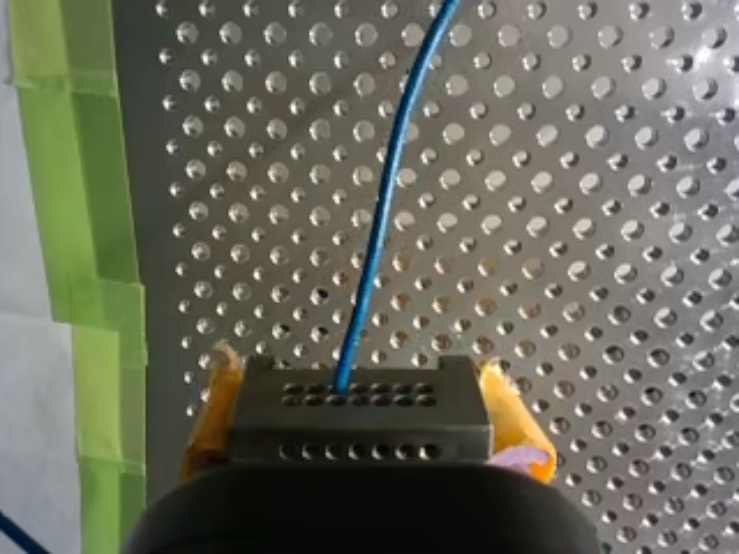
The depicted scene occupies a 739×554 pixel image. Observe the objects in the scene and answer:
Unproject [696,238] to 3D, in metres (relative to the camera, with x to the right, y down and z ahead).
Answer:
(0.143, -0.016, 0.310)

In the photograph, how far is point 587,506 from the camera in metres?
0.36

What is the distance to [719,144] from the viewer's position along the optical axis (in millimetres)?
298

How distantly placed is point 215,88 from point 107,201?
8.0 centimetres

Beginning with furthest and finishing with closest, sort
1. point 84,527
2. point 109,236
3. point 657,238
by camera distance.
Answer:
1. point 84,527
2. point 109,236
3. point 657,238

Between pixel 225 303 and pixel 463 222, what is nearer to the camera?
pixel 463 222

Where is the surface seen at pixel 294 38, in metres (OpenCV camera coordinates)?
(-0.033, -0.104, 0.305)

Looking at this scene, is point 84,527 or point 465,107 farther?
point 84,527

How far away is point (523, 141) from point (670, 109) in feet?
0.20

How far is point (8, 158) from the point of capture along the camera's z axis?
339 mm

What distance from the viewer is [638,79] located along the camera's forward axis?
29.3 centimetres

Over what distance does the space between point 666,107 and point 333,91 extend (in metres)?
0.14

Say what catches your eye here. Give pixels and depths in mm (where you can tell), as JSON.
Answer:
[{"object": "blue cable", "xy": [379, 231]}, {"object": "connector", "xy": [363, 425], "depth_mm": 99}]

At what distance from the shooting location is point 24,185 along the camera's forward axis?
0.34 metres

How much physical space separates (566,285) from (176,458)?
0.23 meters

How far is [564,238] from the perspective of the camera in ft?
1.04

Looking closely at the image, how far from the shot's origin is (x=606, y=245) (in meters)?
0.32

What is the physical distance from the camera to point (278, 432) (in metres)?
0.10
